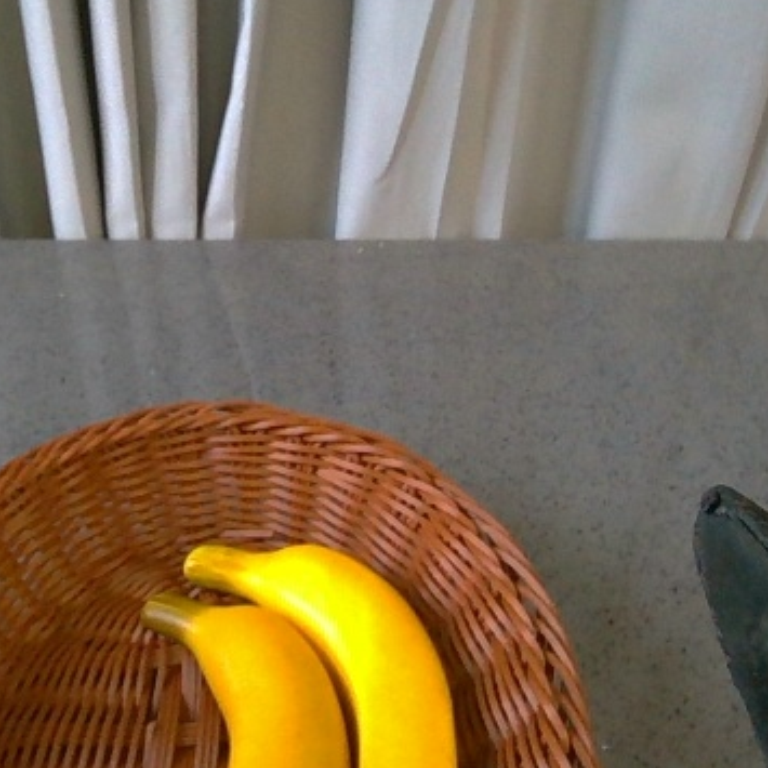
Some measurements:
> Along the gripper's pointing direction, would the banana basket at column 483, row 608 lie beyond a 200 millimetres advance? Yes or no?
No.
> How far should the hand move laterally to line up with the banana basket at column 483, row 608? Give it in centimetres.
Right 7.0 centimetres.
